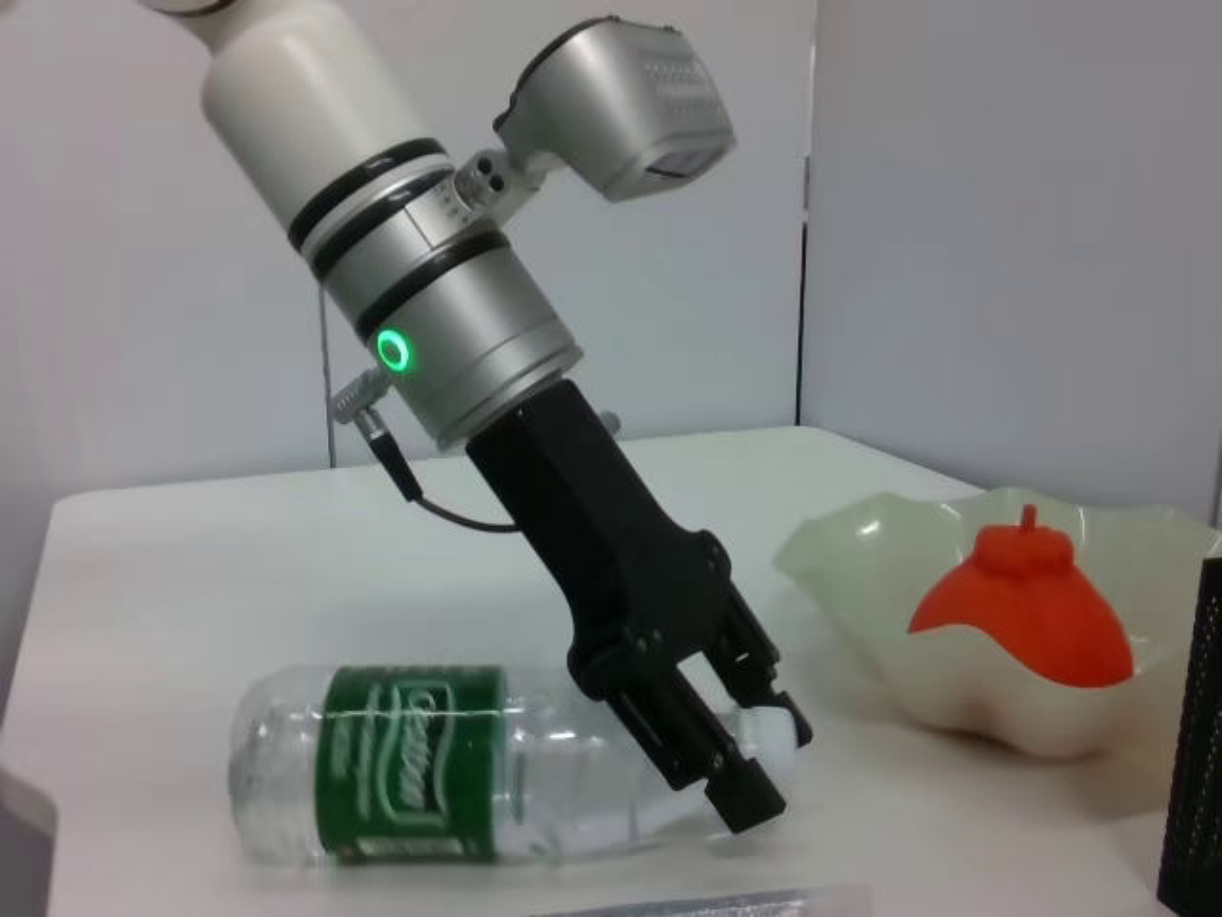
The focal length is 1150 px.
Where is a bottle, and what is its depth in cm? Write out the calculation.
Pixel: (358, 765)
Edges: (470, 667), (474, 858)
Size in pixels = √((474 - 470)² + (858 - 667)²) = 191 px
True size ≈ 5.8 cm
Distance from the camera = focal length · true size / size in pixels = 1150 · 5.8 / 191 = 34.9 cm
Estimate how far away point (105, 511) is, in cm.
74.8
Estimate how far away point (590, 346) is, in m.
0.924
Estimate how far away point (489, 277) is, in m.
0.344
